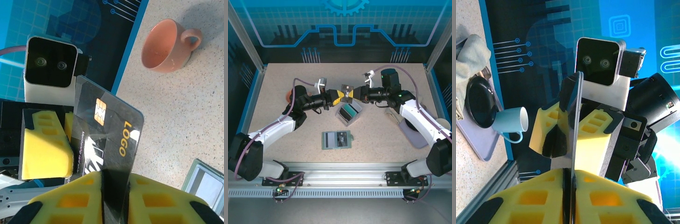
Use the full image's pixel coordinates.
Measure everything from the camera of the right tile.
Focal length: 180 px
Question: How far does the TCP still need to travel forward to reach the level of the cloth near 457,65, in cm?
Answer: 32.8 centimetres

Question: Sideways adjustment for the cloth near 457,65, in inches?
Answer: left 9.8 inches

